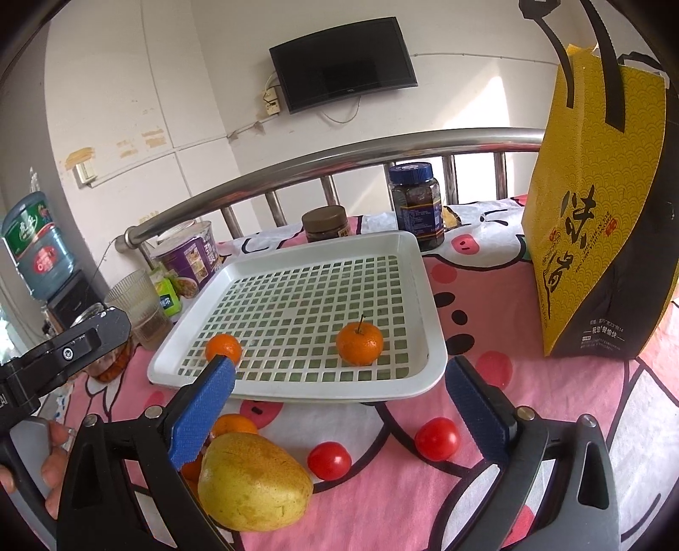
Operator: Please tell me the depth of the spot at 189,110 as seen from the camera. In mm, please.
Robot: about 1051mm
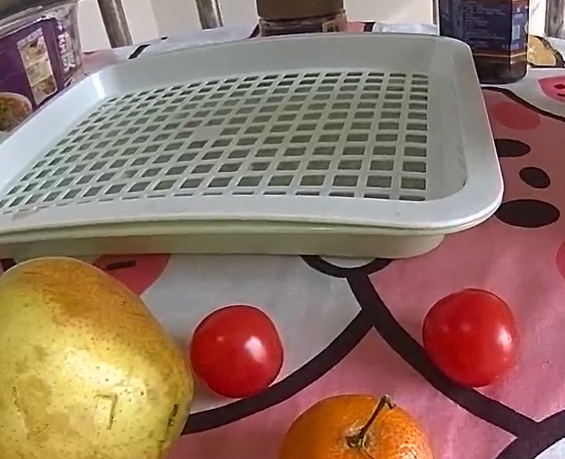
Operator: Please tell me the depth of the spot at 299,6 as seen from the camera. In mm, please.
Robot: about 380mm
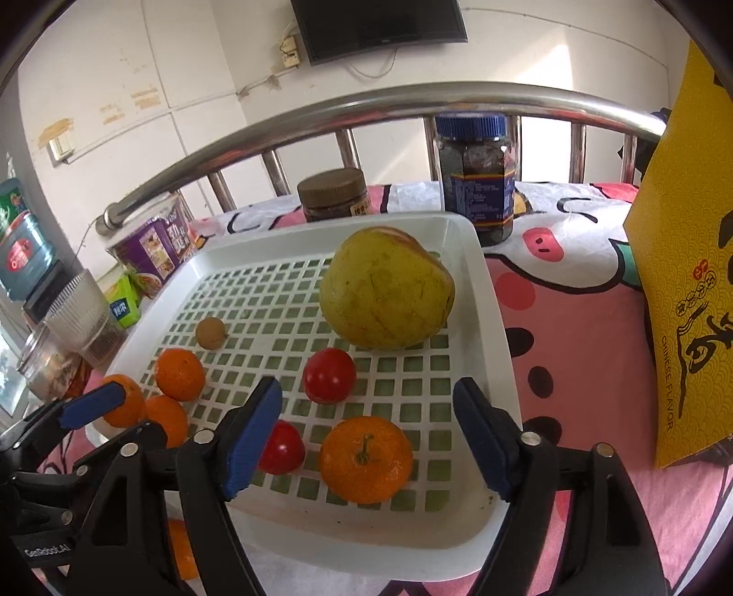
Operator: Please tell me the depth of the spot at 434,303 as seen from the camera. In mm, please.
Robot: about 135mm
